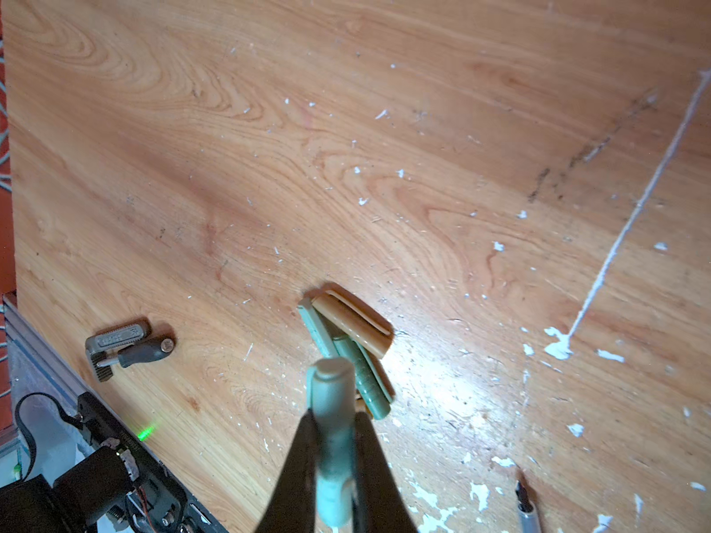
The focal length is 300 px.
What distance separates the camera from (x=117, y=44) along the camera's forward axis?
0.23m

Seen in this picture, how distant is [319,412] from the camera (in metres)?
0.09

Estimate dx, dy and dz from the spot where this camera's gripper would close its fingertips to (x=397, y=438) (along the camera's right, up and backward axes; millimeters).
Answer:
(36, -65, -120)

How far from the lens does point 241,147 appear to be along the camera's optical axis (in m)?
0.21

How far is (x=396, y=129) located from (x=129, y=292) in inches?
12.13

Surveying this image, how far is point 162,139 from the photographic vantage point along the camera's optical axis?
9.28 inches

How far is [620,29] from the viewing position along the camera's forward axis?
129mm

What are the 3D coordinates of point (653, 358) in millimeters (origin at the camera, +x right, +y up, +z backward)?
(140, -40, -152)

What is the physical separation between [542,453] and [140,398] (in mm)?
392

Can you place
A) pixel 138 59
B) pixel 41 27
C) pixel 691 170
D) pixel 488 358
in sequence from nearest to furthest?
pixel 691 170
pixel 488 358
pixel 138 59
pixel 41 27

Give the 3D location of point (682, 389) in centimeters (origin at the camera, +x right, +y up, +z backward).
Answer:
(15.1, -5.3, -15.1)

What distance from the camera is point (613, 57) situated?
132 millimetres

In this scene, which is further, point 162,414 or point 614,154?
point 162,414

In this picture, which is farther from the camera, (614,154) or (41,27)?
(41,27)

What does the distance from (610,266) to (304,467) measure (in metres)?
0.16

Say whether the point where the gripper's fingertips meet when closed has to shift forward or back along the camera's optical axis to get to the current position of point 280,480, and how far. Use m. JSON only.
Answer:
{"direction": "back", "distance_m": 0.028}

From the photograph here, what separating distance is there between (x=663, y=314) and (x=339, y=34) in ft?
0.69

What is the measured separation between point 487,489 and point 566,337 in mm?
107

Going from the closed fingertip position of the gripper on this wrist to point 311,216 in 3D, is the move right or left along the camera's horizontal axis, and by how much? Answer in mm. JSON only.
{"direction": "left", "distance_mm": 23}

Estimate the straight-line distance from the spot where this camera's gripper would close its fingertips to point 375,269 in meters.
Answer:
0.11

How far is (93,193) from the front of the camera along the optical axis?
286 mm

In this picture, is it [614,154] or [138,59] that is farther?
[138,59]

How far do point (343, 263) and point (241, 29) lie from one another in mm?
160

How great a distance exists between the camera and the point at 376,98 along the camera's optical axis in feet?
0.56

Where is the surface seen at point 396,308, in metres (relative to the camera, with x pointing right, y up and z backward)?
(0.025, -0.025, -0.194)

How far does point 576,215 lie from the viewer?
15.0cm

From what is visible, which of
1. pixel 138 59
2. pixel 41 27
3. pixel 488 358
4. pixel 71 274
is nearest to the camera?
pixel 488 358
